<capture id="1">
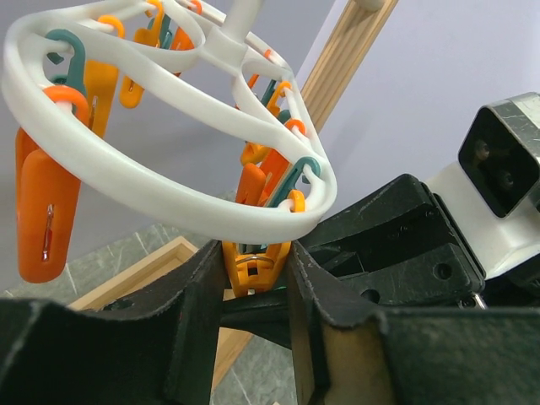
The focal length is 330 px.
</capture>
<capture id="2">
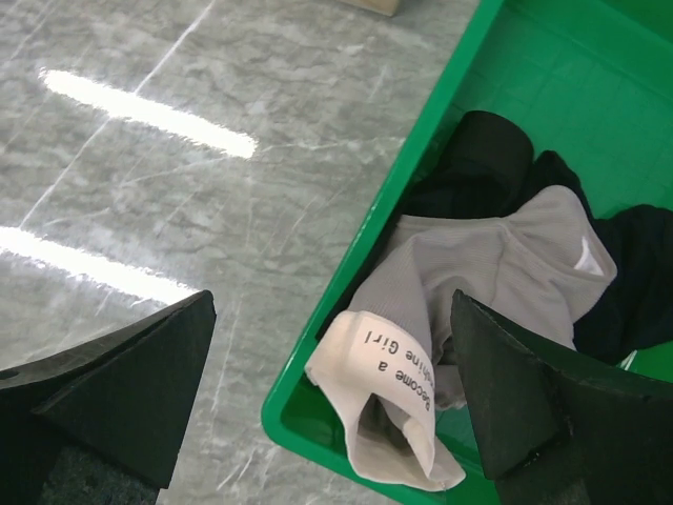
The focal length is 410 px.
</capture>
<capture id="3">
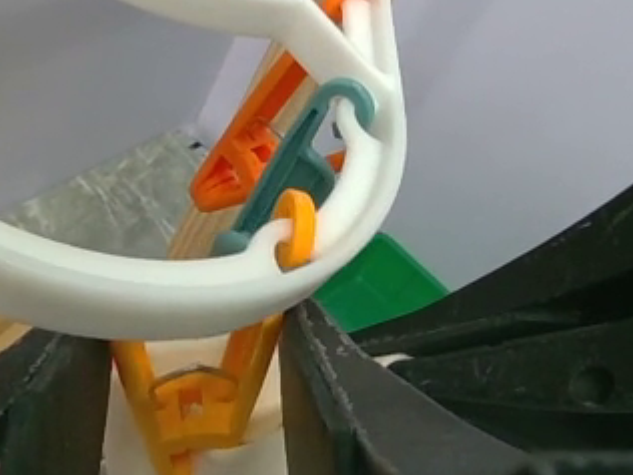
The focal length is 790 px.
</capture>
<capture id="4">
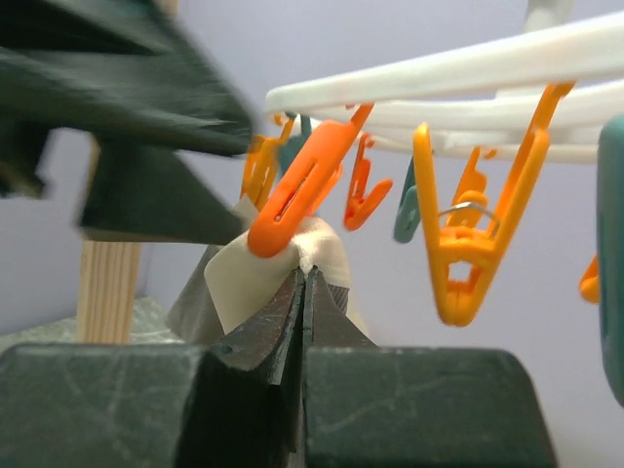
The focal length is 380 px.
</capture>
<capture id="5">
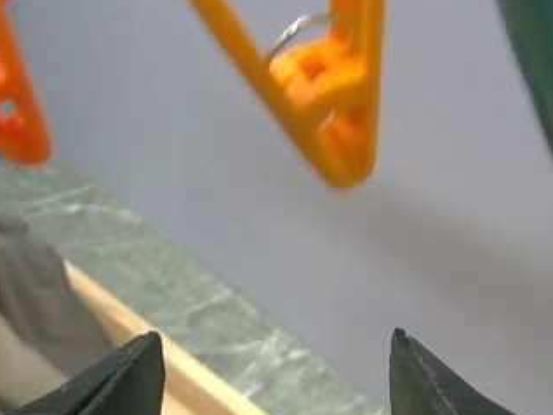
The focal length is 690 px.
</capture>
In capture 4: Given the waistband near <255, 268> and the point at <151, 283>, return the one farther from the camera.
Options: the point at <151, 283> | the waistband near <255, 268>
the point at <151, 283>
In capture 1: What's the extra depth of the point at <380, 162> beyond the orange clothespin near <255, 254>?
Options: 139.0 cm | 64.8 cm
64.8 cm
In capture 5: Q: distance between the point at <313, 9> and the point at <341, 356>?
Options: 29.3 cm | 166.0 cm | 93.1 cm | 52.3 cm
29.3 cm
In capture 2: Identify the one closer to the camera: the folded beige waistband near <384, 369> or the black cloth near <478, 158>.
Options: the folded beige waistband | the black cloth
the folded beige waistband
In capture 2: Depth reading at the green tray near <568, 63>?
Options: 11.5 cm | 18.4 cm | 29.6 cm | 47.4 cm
29.6 cm
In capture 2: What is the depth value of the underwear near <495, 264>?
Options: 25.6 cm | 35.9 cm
25.6 cm
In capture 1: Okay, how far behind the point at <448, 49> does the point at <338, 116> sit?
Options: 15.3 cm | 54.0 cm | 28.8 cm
15.3 cm
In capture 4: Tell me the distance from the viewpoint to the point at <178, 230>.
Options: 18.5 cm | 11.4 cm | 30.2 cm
18.5 cm
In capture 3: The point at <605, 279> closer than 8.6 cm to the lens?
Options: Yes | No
No
